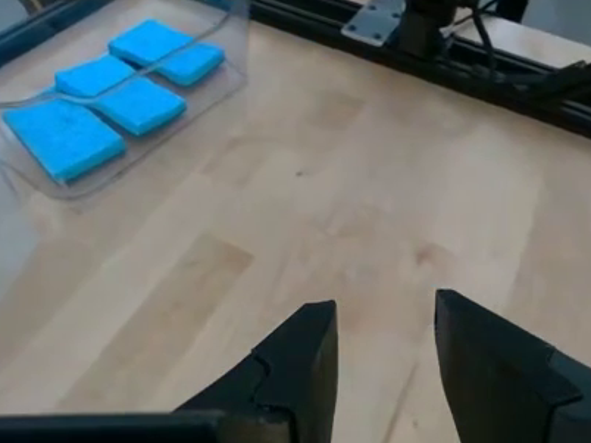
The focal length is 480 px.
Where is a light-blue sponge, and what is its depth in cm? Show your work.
Location: (71, 140)
Endpoints: (34, 157), (88, 112)
Size in the image = √((88 - 34)² + (157 - 112)²) = 70 px
True size ≈ 6.1 cm
Depth = focal length · true size / size in the image = 480 · 6.1 / 70 = 41.8 cm
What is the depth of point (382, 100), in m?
0.49
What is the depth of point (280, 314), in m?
0.34
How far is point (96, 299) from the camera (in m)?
0.34
